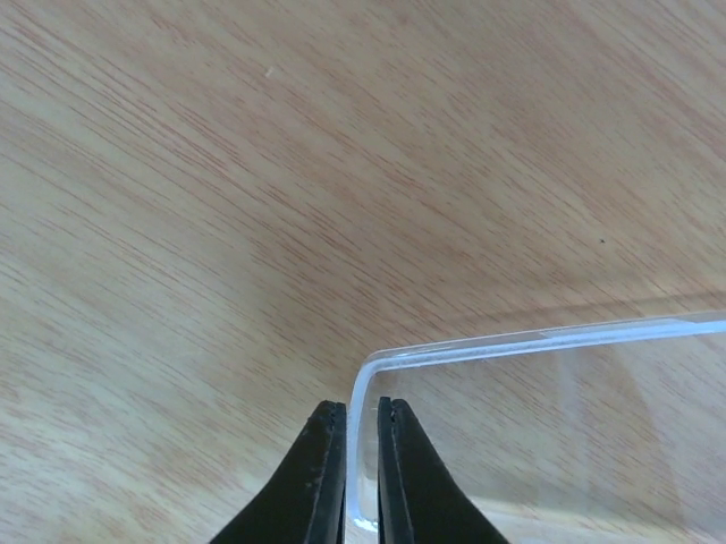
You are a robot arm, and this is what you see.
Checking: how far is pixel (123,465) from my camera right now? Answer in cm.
approx. 10.4 cm
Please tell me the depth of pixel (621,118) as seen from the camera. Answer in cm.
approx. 10.3 cm
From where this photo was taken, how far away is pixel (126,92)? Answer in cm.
approx. 9.4 cm
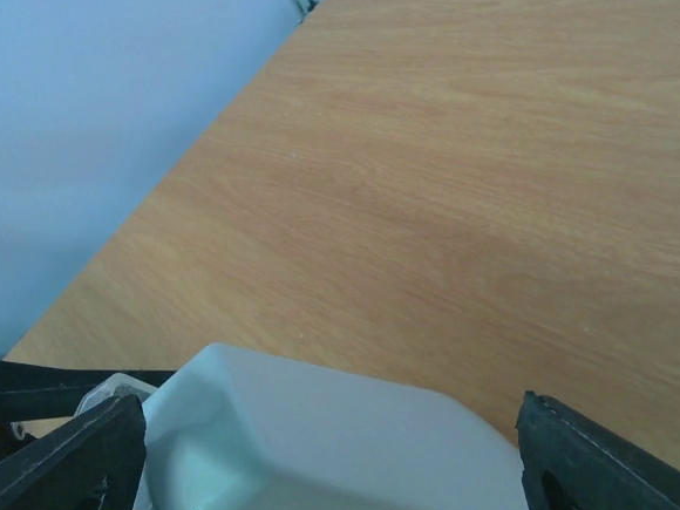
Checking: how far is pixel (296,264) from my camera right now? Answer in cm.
approx. 39.8 cm
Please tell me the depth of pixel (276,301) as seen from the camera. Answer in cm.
approx. 38.4 cm
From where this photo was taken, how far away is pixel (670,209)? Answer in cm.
approx. 28.0 cm
